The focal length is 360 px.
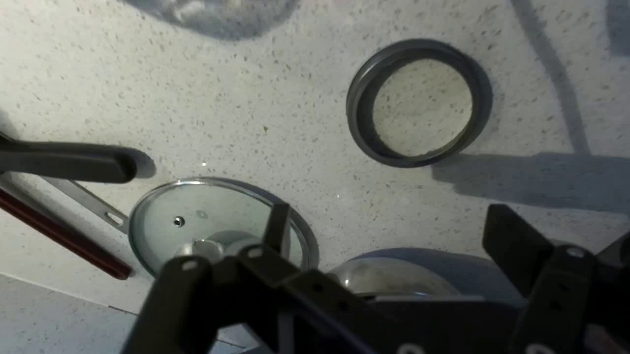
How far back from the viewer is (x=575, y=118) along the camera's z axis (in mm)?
247

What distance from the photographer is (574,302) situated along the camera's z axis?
86mm

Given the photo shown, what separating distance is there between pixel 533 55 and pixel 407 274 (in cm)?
18.7

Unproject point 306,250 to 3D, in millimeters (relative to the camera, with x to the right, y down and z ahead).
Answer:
(-10, 69, 347)

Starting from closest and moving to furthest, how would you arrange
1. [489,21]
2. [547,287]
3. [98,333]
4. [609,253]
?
[547,287] → [489,21] → [609,253] → [98,333]

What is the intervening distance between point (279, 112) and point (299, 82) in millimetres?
28

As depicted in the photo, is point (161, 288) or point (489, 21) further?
point (489, 21)

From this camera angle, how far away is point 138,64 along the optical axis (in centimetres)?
25.1

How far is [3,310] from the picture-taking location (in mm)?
402

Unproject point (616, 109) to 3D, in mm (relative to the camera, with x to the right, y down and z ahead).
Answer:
(199, -46, 240)

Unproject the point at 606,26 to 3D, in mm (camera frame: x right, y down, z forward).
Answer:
(169, -89, 212)

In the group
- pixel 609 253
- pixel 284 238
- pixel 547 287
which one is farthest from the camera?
pixel 609 253

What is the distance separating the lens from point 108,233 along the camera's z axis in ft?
1.179

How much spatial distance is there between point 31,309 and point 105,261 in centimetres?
13.0

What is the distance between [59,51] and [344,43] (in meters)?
0.197

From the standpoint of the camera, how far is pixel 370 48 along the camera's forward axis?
23.1 cm

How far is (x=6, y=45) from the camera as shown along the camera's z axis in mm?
251

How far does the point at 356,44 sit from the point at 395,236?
17.6 cm

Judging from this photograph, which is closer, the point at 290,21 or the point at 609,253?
the point at 290,21

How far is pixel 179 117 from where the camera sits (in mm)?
274

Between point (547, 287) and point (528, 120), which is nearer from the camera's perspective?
point (547, 287)

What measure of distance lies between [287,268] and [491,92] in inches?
8.00

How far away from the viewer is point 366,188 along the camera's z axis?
0.299 m
